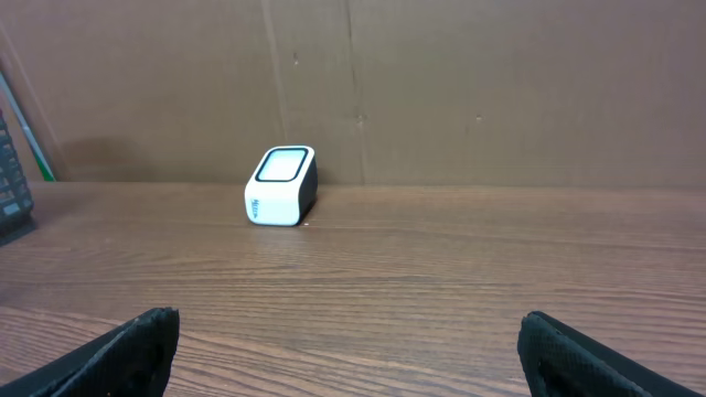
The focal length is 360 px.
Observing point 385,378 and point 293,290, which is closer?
point 385,378

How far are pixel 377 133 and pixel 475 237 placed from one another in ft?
0.807

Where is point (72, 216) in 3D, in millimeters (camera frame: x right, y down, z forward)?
(-517, 37, 660)

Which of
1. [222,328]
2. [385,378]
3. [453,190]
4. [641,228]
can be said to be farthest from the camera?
[453,190]

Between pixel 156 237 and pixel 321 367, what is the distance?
38.0 centimetres

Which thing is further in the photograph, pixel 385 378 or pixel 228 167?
pixel 228 167

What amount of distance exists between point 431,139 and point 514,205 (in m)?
0.164

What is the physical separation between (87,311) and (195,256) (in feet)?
0.433

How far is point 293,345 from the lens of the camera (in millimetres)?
330

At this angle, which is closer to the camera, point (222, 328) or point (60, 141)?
point (222, 328)

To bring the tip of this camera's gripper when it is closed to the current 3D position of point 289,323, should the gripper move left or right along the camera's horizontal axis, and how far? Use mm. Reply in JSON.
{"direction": "left", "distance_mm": 60}

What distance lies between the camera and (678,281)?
1.151 ft

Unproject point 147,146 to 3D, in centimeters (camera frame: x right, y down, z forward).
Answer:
(-43.5, -10.9, 76.4)

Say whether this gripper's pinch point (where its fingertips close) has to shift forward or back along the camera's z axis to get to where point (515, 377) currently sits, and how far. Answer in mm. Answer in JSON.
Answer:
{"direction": "forward", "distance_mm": 183}

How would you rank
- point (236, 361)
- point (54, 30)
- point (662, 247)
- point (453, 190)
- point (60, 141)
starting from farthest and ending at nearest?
point (60, 141)
point (54, 30)
point (453, 190)
point (662, 247)
point (236, 361)

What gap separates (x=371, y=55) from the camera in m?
0.557

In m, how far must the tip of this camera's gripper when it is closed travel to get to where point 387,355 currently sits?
0.240

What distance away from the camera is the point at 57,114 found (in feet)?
2.618

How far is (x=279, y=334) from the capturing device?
0.345 m

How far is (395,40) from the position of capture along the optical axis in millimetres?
538

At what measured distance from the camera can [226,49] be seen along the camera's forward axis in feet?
2.029

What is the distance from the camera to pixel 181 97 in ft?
2.255

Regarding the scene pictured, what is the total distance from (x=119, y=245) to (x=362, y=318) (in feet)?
1.342

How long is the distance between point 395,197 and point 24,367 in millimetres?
488

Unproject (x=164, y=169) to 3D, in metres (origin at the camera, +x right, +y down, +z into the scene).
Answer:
(-0.404, -0.061, 0.779)

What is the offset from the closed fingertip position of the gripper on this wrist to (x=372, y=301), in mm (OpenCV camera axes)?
(24, 74, 278)

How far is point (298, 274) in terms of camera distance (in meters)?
0.428
